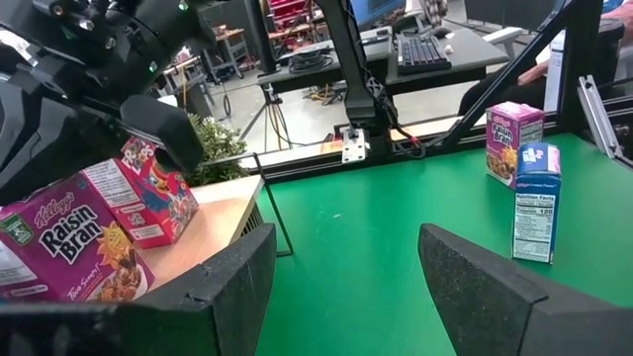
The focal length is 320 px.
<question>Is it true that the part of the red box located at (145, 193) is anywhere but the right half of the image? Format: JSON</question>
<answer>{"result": "yes"}</answer>
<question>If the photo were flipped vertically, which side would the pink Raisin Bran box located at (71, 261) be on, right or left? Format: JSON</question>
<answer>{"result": "left"}</answer>
